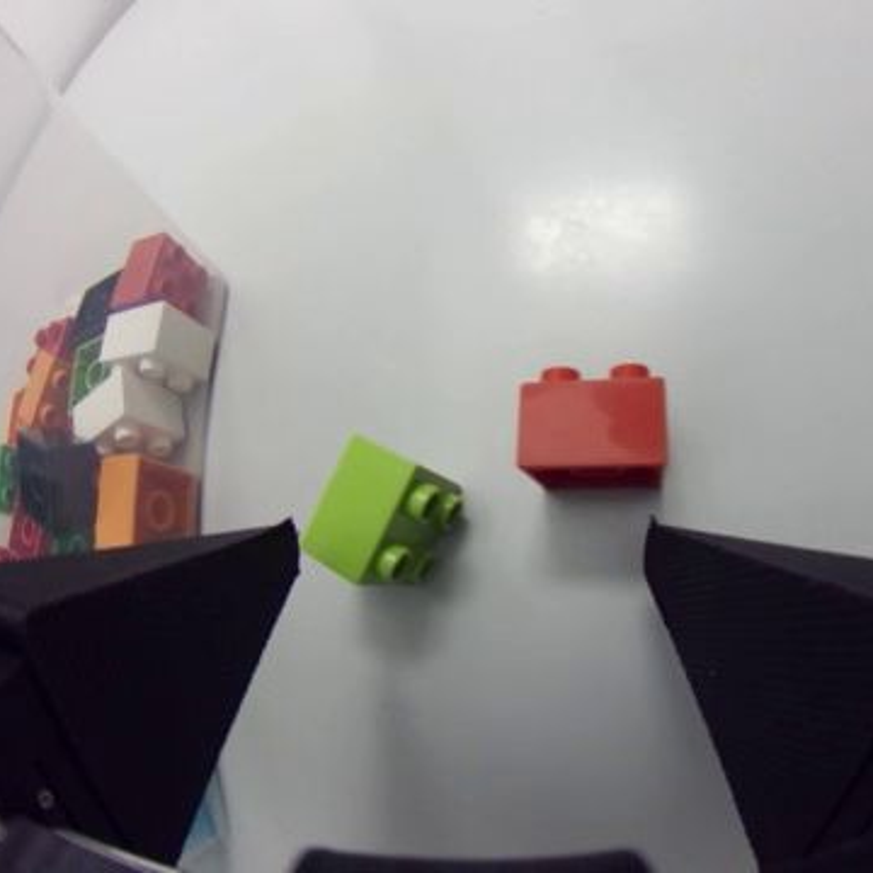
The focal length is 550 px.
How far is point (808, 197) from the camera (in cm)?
14.3
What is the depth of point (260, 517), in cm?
16.8
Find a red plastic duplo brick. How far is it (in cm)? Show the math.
Pixel: (590, 430)
Opposite edges: (517, 426), (665, 426)
Size in pixels = 665 - 517 = 148 px
Real size ~ 3.2 cm
Depth = focal length * real size / size in pixels = 550 * 3.2 / 148 = 11.9 cm
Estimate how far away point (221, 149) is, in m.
0.245
